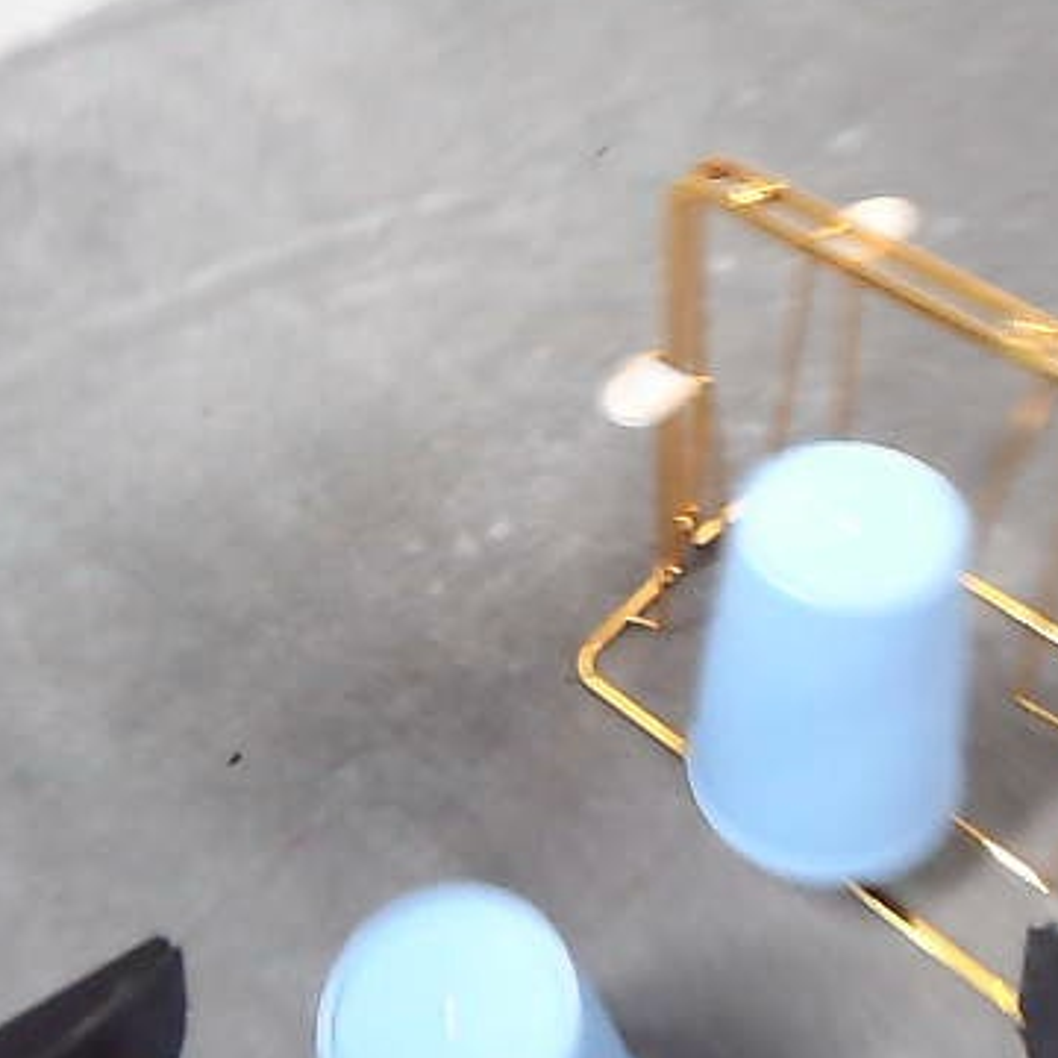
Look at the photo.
**Question:** If the arm reached for the image centre instead of the rack at (1050,371), which way would it be off from the rack at (1050,371), right or left?
[A] left
[B] right
**Answer:** A

**Question:** Right or left: which direction should I push the rack at (1050,371) to close its gap with the photo's centre line?
[A] right
[B] left
**Answer:** B

